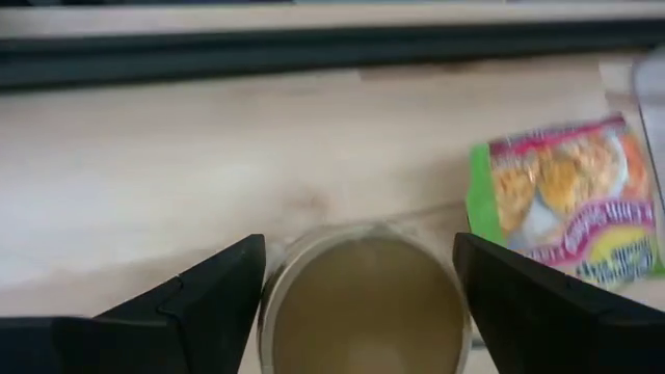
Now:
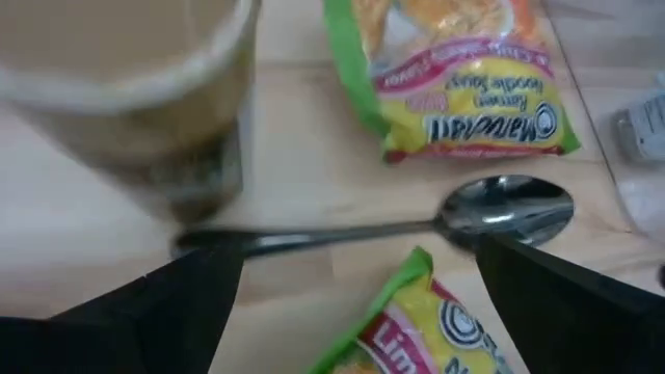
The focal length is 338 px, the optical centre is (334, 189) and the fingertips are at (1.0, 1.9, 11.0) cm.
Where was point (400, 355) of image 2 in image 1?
out of view
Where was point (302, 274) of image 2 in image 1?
out of view
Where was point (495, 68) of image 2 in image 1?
[614, 239]
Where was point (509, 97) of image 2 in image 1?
[624, 266]
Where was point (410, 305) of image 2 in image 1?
out of view
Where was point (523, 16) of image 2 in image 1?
[633, 159]
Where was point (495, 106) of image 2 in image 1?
[613, 281]
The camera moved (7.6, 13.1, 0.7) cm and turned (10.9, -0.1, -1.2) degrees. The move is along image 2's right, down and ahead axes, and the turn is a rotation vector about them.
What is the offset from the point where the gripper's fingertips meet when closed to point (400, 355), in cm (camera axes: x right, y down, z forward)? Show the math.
Match in image 1: out of view, so can't triangulate
Depth ≈ 13.0 cm
Right of the camera = (x − centre x) × depth / focal length = (400 − 334) × 13.0 / 338 = 2.5 cm
Down from the camera = (y − centre y) × depth / focal length = (355 − 189) × 13.0 / 338 = 6.4 cm
From the fingertips = (right, down, depth) − fingertips = (2.5, 6.4, 13.0) − (1.0, 1.9, 11.0) = (1.5, 4.5, 2.0) cm
Is that point where the fingertips would close? no
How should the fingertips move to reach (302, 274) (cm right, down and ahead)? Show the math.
Match in image 1: out of view, so can't triangulate
Depth ≈ 16.4 cm
Right of the camera = (x − centre x) × depth / focal length = (302 − 334) × 16.4 / 338 = -1.6 cm
Down from the camera = (y − centre y) × depth / focal length = (274 − 189) × 16.4 / 338 = 4.1 cm
From the fingertips = (right, down, depth) − fingertips = (-1.6, 4.1, 16.4) − (1.0, 1.9, 11.0) = (-2.6, 2.2, 5.4) cm
Is that point where the fingertips would close? no
